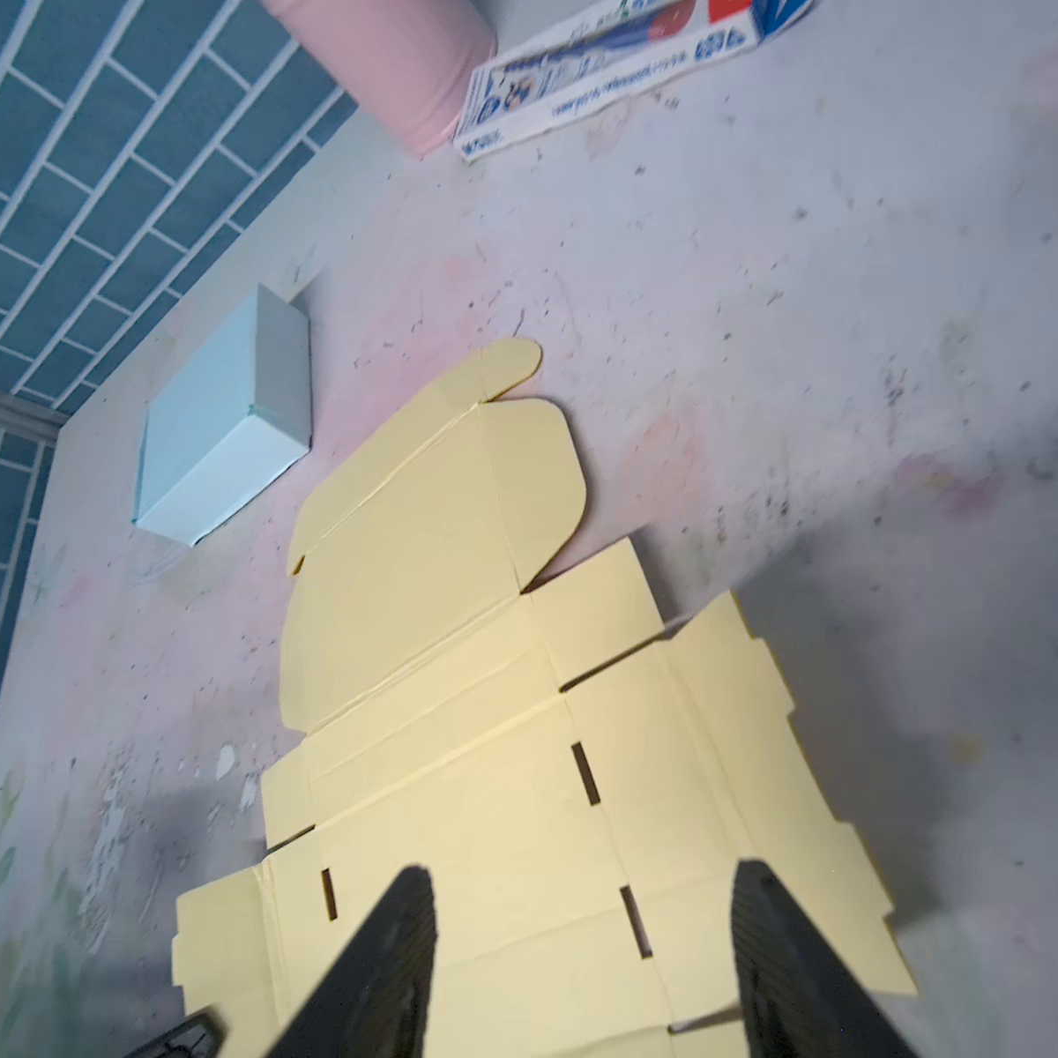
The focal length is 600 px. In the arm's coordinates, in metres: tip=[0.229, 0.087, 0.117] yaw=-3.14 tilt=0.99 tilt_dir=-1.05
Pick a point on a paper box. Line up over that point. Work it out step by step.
Paper box: at (544, 751)
Spot straight below the gripper: (775, 844)
Offset right in the image ≈ -0.080 m
Offset up in the image ≈ 0.025 m
Image right, in the arm's axes = (cos(yaw), sin(yaw)) = (cos(-3.14), sin(-3.14)) = (-1.000, -0.002)
Image up, in the arm's axes = (-sin(yaw), cos(yaw)) = (0.002, -1.000)
Move = offset right × image right + offset up × image up = -0.080 × (-1.000, -0.002) + 0.025 × (0.002, -1.000) = (0.080, -0.025) m
New position = tip + move = (0.229, 0.087) + (0.080, -0.025) = (0.309, 0.062) m
Length of the move = √(0.080² + (-0.025)²) = 0.084 m
Already lined up (within 0.02 m)? 0.084 ≥ 0.02, so no
